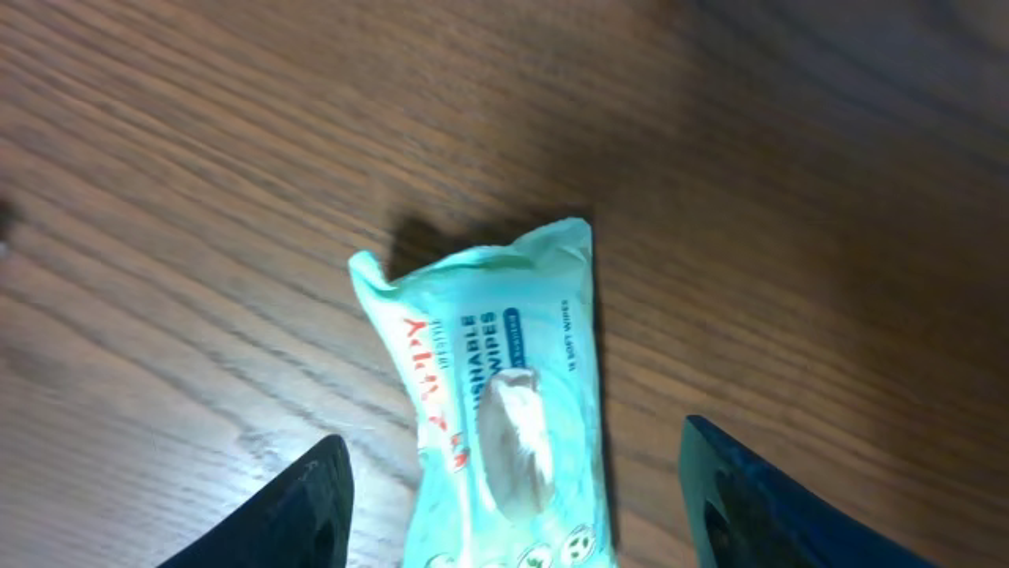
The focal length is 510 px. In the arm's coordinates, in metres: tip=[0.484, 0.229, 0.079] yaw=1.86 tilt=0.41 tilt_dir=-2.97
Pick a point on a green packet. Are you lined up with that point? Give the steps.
Green packet: pixel (481, 321)
Spot straight below the gripper: (491, 405)
Gap right in the image: about -0.003 m
Gap up in the image: about 0.023 m
Image right, in the arm's axes = (cos(yaw), sin(yaw)) = (cos(1.86), sin(1.86)) = (-0.285, 0.958)
Image up, in the arm's axes = (-sin(yaw), cos(yaw)) = (-0.958, -0.285)
Move = gap right * image right + gap up * image up = -0.003 * (-0.285, 0.958) + 0.023 * (-0.958, -0.285) = (-0.021, -0.009) m
Target = tip + move = (0.484, 0.229) + (-0.021, -0.009) = (0.463, 0.220) m
Distance to move = sqrt((-0.021)^2 + (-0.009)^2) = 0.023 m
Lined up (within 0.02 m)? 0.023 >= 0.02, so no
